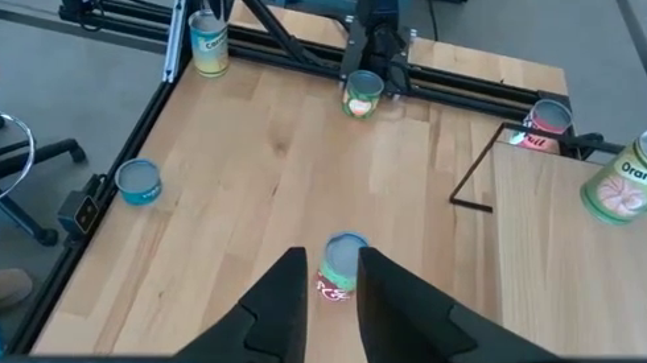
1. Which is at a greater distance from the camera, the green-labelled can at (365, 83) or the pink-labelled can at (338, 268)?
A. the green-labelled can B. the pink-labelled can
A
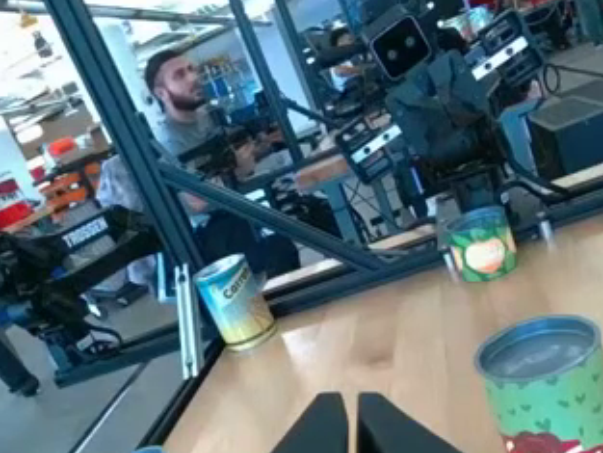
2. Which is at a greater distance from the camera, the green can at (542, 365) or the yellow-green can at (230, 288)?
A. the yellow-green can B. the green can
A
